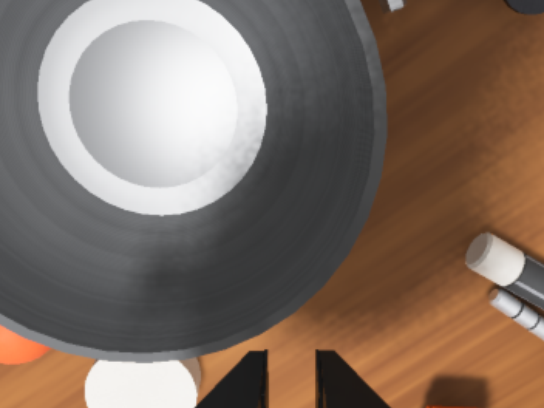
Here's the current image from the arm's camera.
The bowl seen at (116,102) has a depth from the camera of 18.1 cm.
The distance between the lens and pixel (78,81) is 18.0 cm.
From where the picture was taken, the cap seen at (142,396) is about 20.1 cm away.
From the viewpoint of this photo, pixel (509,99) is 18.4 cm away.
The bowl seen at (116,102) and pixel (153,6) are 2.8 cm apart.
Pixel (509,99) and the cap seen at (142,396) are 14.7 cm apart.
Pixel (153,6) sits 17.3 cm from the camera.
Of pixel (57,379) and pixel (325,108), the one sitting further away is pixel (57,379).
